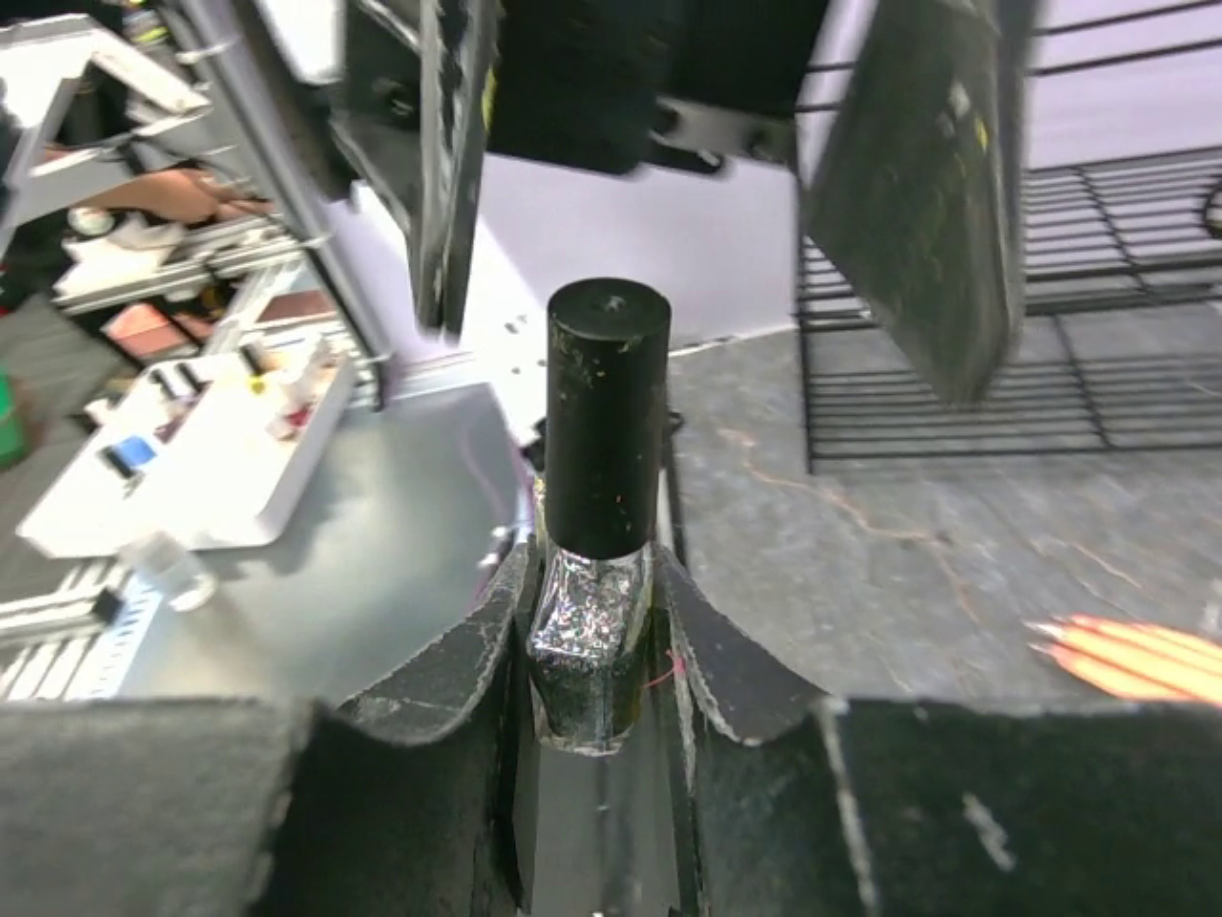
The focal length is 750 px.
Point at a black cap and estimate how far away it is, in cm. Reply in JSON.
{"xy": [608, 325], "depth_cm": 8.2}
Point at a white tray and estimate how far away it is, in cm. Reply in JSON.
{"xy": [222, 486], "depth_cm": 71.1}
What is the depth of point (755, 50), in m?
0.16
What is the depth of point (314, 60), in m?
0.53
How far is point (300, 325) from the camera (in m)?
0.94
